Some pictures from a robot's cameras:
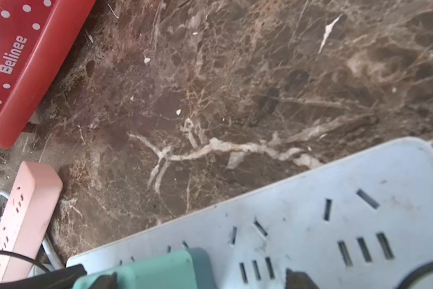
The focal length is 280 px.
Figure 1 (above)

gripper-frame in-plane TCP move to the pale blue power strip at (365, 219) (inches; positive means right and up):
(2.6, 0.3)
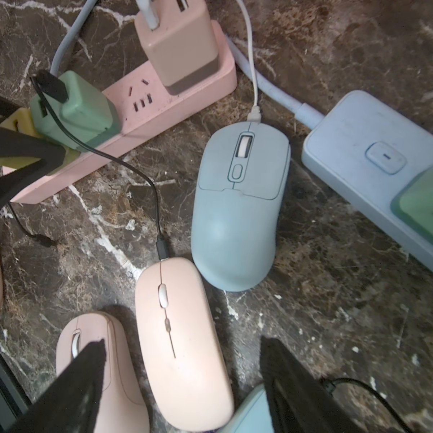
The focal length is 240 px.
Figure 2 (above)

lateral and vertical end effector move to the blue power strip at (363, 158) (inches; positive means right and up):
(3.9, 2.1)
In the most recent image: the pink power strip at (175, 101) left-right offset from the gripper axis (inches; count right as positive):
-0.3
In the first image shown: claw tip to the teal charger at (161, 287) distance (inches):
0.8
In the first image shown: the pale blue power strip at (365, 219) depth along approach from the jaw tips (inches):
0.9
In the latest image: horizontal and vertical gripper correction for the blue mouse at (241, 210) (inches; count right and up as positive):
(1.4, 1.0)
